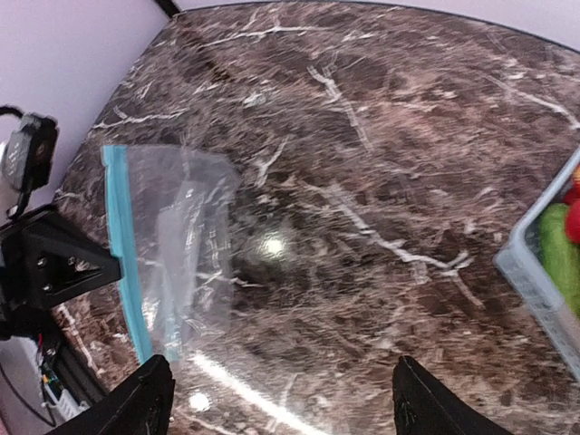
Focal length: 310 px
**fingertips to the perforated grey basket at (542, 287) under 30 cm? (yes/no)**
Yes.

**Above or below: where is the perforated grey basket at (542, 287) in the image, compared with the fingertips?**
Above.

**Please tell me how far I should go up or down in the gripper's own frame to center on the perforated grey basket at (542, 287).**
Down by 2.2 cm.

